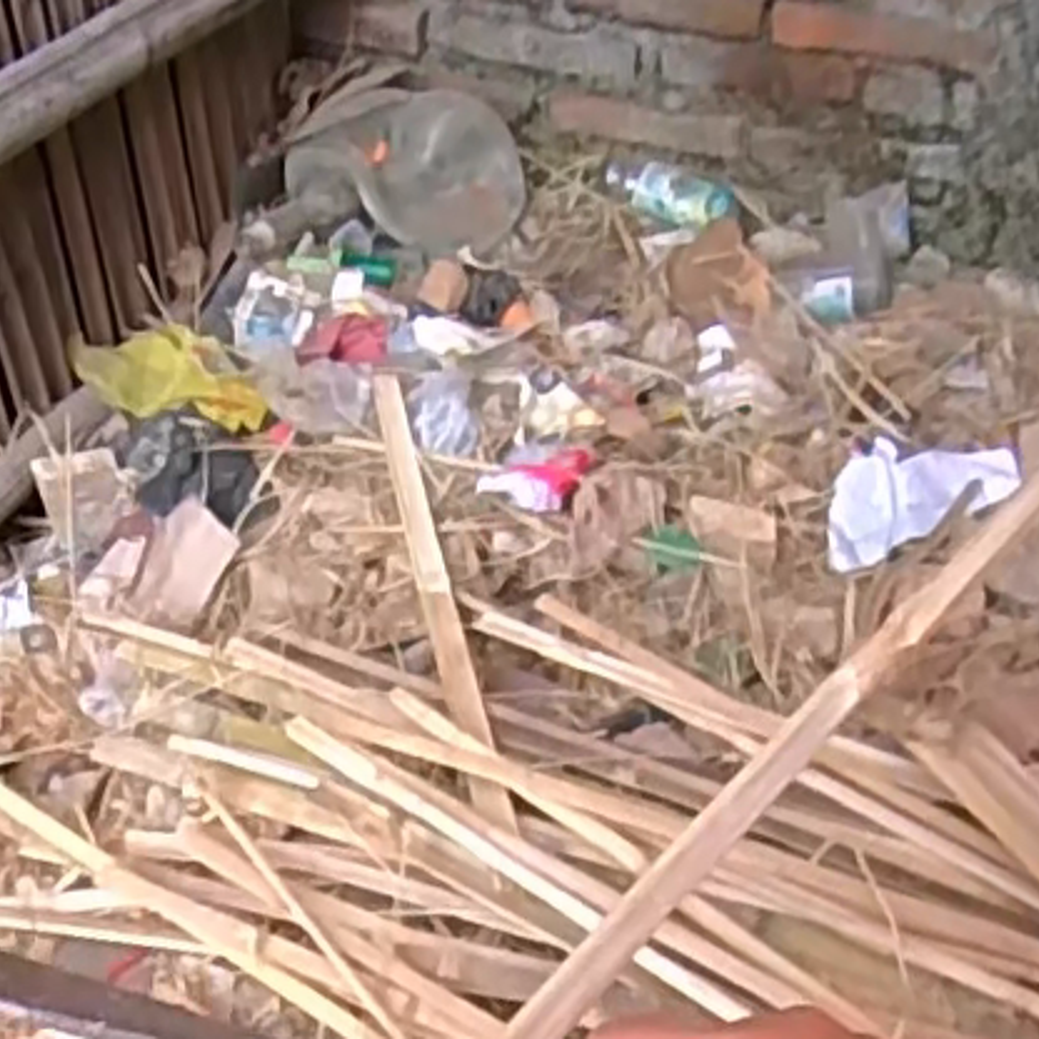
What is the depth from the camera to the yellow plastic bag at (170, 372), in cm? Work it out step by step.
Edges: (73, 367), (265, 397)
True span across the view: about 18.1 cm
Span in pixels = sqrt((265 - 73)^2 + (397 - 367)^2) = 194 px
Focal length: about 1410 px
Distance from the camera = focal length * true span / span in pixels = 1410 * 18.1 / 194 = 131.6 cm
